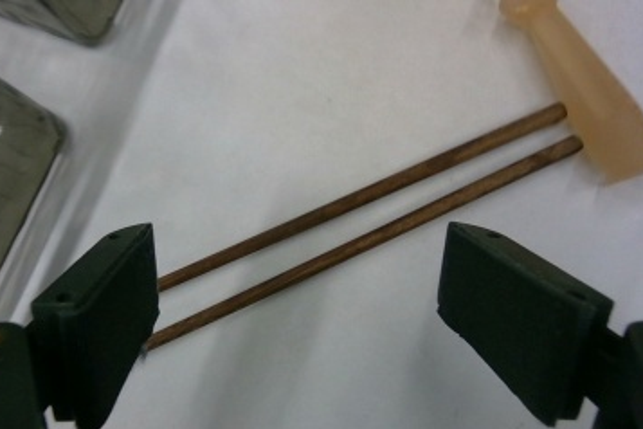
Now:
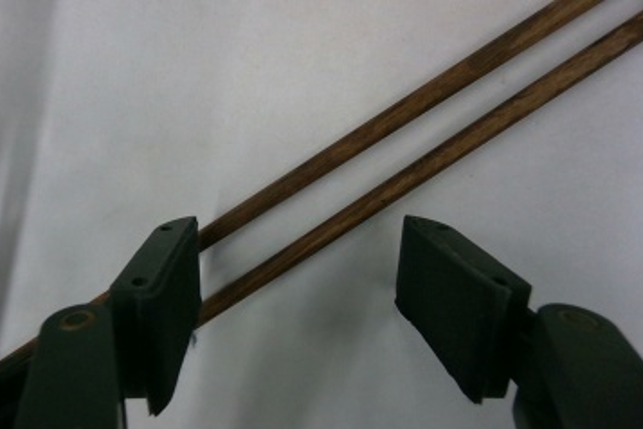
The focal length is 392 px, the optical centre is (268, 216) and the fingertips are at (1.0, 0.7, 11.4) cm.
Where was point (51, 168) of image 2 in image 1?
[118, 188]
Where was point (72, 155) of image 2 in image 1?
[136, 182]
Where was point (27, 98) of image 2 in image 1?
[113, 136]
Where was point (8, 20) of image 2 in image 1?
[111, 81]
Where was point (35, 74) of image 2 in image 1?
[122, 121]
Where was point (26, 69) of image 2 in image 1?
[115, 116]
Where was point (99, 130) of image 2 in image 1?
[160, 167]
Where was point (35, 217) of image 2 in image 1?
[97, 221]
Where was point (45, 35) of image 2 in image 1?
[136, 95]
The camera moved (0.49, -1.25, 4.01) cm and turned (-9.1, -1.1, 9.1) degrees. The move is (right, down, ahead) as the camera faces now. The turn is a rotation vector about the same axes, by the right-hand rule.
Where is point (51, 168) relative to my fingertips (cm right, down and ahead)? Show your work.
In image 1: (118, 188)
Lens distortion: small
Corrected for the turn = (118, 188) rotated by (9.1, 1.1, -9.1) degrees = (116, 149)
Disparity in x = 116 - 51 = 65 px
Pixels from centre = 116 - 268 = -152 px
Depth = (focal length · move right - pixels from centre · move ahead) / disparity = (392 · 0.49 - (-152) · 4.01) / 65 = (192.08 - (-609.52)) / 65 = 801.6 / 65 = 12.3 cm
Right of the camera = (x - centre x) · depth / focal length = (51 - 268) · 12.3 / 392 = -6.8 cm
Down from the camera = (y - centre y) · depth / focal length = (168 - 216) · 12.3 / 392 = -1.5 cm
Offset = (right, down, depth) - fingertips = (-6.8, -1.5, 12.3) - (1.0, 0.7, 11.4) = (-7.8, -2.2, 0.9) cm
Between the fingers? no
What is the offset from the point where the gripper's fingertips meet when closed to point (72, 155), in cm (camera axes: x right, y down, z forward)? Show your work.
In image 1: (136, 182)
Lens distortion: small
Corrected for the turn = (136, 182) rotated by (9.1, 1.1, -9.1) degrees = (133, 140)
Disparity in x = 133 - 72 = 61 px
Pixels from centre = 133 - 268 = -135 px
Depth = (focal length · move right - pixels from centre · move ahead) / disparity = (392 · 0.49 - (-135) · 4.01) / 61 = (192.08 - (-541.35)) / 61 = 733.43 / 61 = 12.0 cm
Right of the camera = (x - centre x) · depth / focal length = (72 - 268) · 12.0 / 392 = -6.0 cm
Down from the camera = (y - centre y) · depth / focal length = (155 - 216) · 12.0 / 392 = -1.9 cm
Offset = (right, down, depth) - fingertips = (-6.0, -1.9, 12.0) - (1.0, 0.7, 11.4) = (-7.0, -2.6, 0.6) cm
Between the fingers? no
